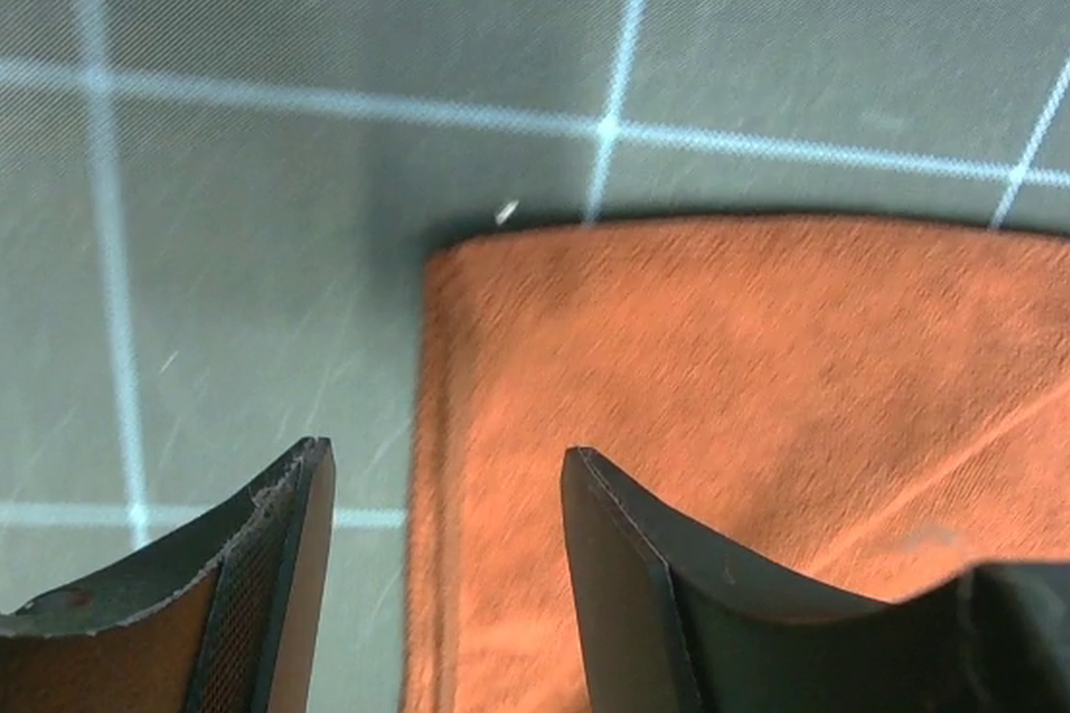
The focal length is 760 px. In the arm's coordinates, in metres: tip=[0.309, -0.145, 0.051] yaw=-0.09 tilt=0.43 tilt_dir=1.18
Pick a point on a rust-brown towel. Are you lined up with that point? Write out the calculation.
Rust-brown towel: at (845, 392)
Where the gripper would land: (428, 373)
Offset right in the image ≈ 0.106 m
Offset up in the image ≈ -0.009 m
Image right, in the arm's axes = (cos(yaw), sin(yaw)) = (cos(-0.09), sin(-0.09)) = (0.996, -0.090)
Image up, in the arm's axes = (-sin(yaw), cos(yaw)) = (0.090, 0.996)
Move = offset right × image right + offset up × image up = 0.106 × (0.996, -0.090) + (-0.009) × (0.090, 0.996) = (0.105, -0.019) m
Target = tip + move = (0.309, -0.145) + (0.105, -0.019) = (0.414, -0.164) m
Distance to move = √(0.105² + (-0.019)²) = 0.107 m
Lined up (within 0.02 m)? 0.107 ≥ 0.02, so no
